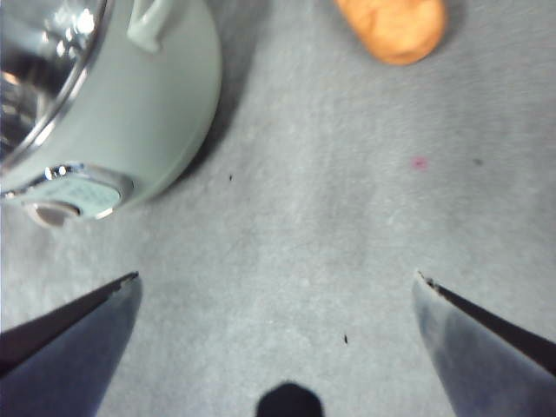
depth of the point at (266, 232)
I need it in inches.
12.8 inches
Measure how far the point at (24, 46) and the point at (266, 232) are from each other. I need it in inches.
12.0 inches
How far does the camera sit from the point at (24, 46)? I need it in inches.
15.1 inches
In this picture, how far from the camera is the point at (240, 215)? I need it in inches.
13.3 inches
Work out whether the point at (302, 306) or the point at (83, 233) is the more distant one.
the point at (83, 233)
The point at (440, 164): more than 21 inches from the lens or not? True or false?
false
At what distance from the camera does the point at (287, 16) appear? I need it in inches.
14.0 inches
